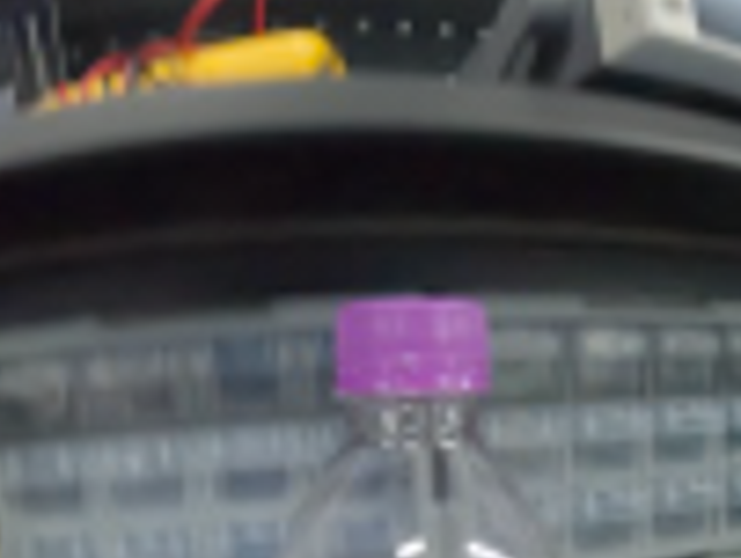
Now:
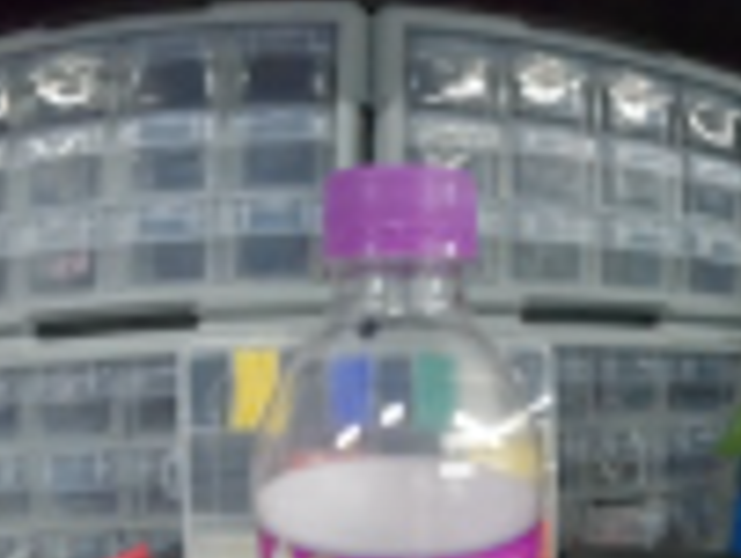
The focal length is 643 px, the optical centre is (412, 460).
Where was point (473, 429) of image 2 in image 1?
moved
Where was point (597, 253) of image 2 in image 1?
[650, 517]
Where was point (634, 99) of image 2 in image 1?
[682, 357]
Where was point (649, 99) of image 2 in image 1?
[695, 354]
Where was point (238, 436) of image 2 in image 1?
out of view
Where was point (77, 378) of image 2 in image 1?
out of view
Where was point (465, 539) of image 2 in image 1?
moved
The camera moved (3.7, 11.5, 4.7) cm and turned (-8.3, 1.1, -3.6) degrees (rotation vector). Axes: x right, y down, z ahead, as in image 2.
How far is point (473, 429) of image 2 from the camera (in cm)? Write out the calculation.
In image 1: it moved, so can't triangulate
Depth ≈ 10.9 cm
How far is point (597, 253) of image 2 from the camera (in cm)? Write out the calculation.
In image 1: (650, 517)
Lens distortion: too large to triangulate
Depth ≈ 36.9 cm
